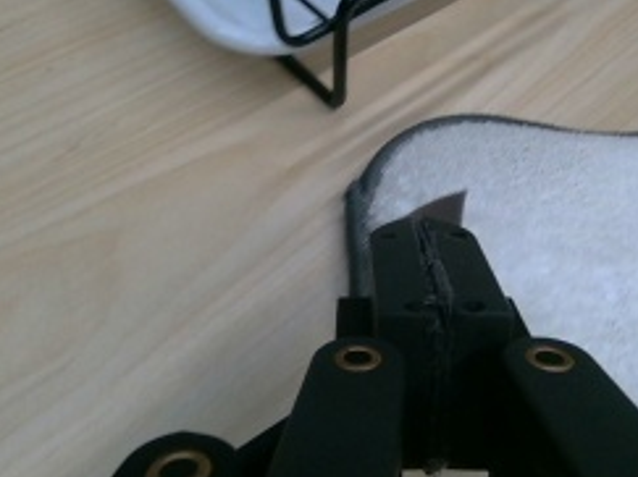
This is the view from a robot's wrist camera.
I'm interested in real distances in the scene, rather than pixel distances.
**How much distance lies between the spot at (363,95) and the spot at (195,237), point to point?**
They're about 7.1 cm apart.

**Distance between the spot at (355,176) and the spot at (266,153) please**
Close to 2.8 cm.

**What is the distance between the camera and the spot at (195,237)?**
About 16.0 cm.

**Camera-wise, the spot at (363,95) or the spot at (505,245), which is closer?**
That's the spot at (505,245).

